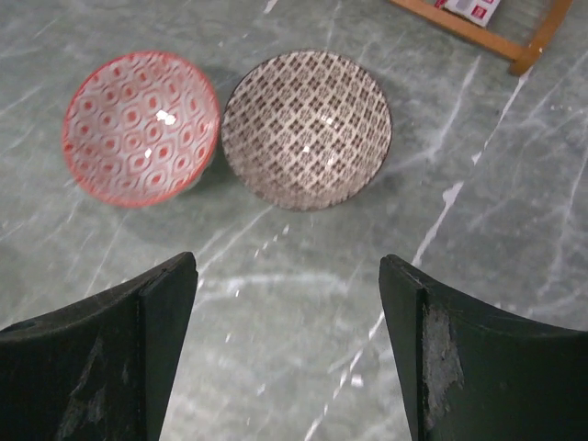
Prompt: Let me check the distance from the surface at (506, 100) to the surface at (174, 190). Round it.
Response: I'd say 27 centimeters.

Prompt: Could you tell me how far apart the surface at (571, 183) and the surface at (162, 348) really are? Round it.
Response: Just about 32 centimeters.

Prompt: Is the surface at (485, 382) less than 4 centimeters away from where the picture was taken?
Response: No.

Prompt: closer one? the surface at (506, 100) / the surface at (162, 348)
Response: Going with the surface at (162, 348).

